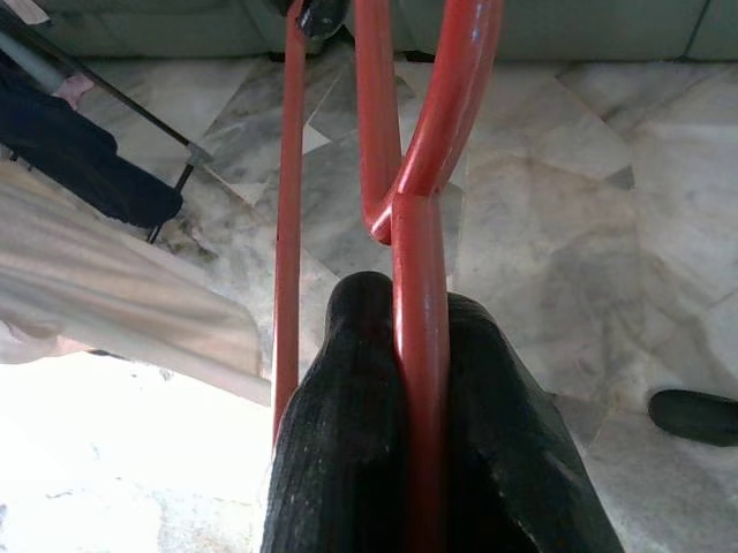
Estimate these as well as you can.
Prompt: distance camera the spot at (262, 230)
Response: 108.6 centimeters.

Prompt: what depth is the spot at (105, 381) at
Response: 105.6 centimeters.

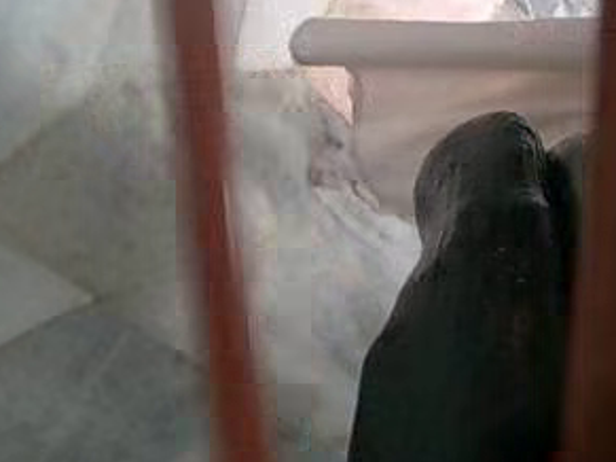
Prompt: distance camera the spot at (115, 314)
Response: 84.8 centimeters.

Prompt: what depth is the spot at (96, 15) at
Response: 80.6 centimeters.

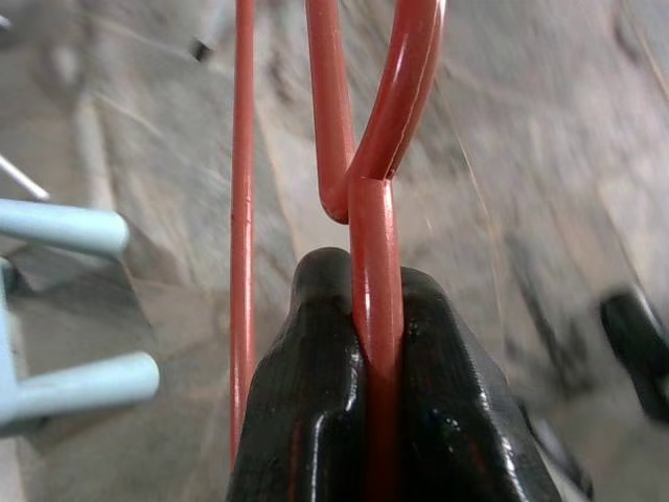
Prompt: distance camera the spot at (131, 138)
Response: 80.3 centimeters.

Prompt: what depth is the spot at (601, 46) at
Response: 67.5 centimeters.

